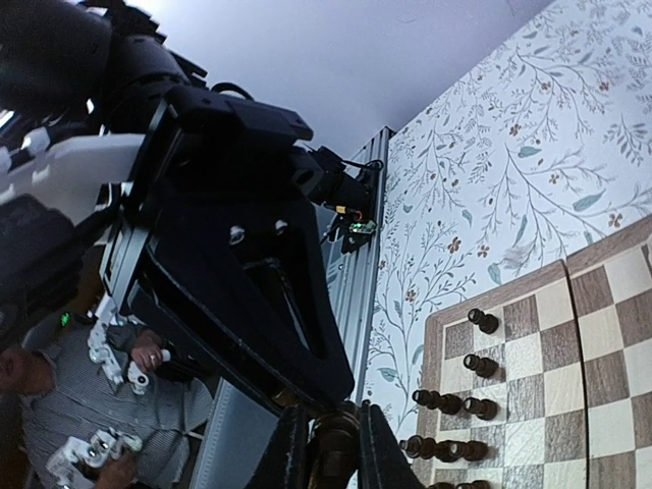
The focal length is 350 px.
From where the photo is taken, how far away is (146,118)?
0.122 metres

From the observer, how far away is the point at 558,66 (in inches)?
13.09

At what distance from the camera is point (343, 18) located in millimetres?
556

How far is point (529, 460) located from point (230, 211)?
22.1cm

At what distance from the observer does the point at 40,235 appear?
0.065 metres

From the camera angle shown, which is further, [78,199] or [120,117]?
[120,117]

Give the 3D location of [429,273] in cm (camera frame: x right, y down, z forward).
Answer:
(11.6, 3.6, 38.5)

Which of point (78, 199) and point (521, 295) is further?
point (521, 295)

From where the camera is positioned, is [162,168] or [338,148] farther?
[338,148]

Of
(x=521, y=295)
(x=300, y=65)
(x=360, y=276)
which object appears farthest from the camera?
(x=300, y=65)

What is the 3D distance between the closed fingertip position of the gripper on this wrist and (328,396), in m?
0.009

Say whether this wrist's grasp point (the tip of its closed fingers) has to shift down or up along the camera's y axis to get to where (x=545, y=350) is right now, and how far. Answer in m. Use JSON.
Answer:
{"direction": "down", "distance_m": 0.021}

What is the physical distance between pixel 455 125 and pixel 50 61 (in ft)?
1.665

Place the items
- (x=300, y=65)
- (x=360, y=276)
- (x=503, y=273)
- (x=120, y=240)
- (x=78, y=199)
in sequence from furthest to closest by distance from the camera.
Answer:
(x=300, y=65), (x=360, y=276), (x=503, y=273), (x=120, y=240), (x=78, y=199)

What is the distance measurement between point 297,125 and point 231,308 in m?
0.071

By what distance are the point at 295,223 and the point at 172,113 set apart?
0.062 metres

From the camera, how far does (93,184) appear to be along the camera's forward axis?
0.091 meters

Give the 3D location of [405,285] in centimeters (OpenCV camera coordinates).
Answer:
(9.4, 5.3, 41.0)

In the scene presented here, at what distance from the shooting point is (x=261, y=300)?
0.341 feet

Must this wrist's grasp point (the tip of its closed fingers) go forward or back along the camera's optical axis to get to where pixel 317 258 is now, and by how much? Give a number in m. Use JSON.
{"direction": "forward", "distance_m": 0.040}

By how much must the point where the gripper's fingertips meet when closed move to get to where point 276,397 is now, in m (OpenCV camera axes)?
(-0.018, -0.002, 0.011)

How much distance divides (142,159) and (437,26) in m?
0.626

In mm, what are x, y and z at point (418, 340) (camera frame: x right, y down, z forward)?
(94, 102, 344)

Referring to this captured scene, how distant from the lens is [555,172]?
0.284 m

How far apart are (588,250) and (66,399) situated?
3.758 feet

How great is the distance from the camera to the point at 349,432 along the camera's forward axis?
77 mm

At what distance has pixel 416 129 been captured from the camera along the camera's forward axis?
0.596 meters
